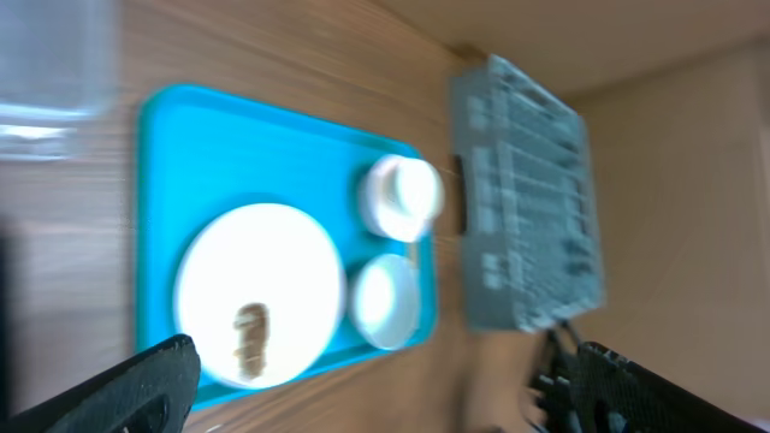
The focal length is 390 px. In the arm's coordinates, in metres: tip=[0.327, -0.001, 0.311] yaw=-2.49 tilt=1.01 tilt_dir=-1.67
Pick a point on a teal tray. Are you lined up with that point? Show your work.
Teal tray: at (234, 152)
Where the gripper would land if lowered vertically: (85, 313)
Gap right in the picture ≈ 0.105 m
Gap up in the picture ≈ 0.166 m
Picture right, in the arm's axes = (cos(yaw), sin(yaw)) = (cos(-2.49), sin(-2.49)) = (-0.795, -0.606)
Picture up, in the arm's axes = (-sin(yaw), cos(yaw)) = (0.606, -0.795)
Move = gap right × picture right + gap up × picture up = 0.105 × (-0.795, -0.606) + 0.166 × (0.606, -0.795) = (0.017, -0.196) m
New position = tip + move = (0.327, -0.001) + (0.017, -0.196) = (0.344, -0.197) m
Length of the move = √(0.017² + (-0.196)²) = 0.197 m
Lined up (within 0.02 m)? 0.197 ≥ 0.02, so no
